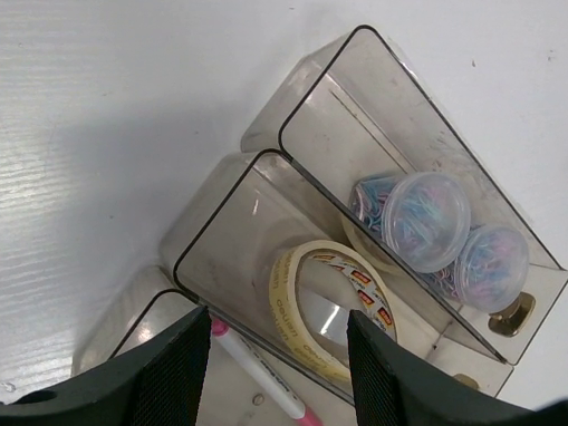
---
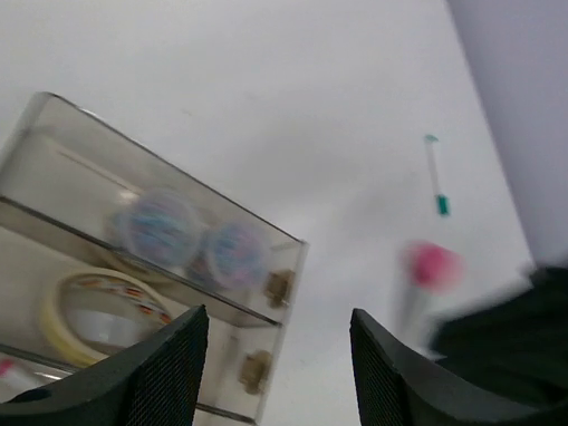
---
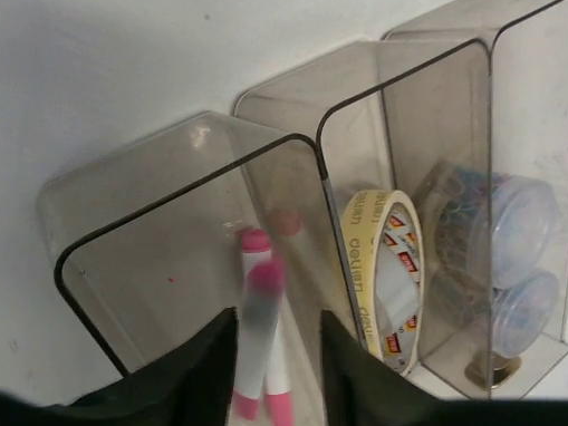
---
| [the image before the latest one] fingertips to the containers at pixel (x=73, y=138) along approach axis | 203 mm. |
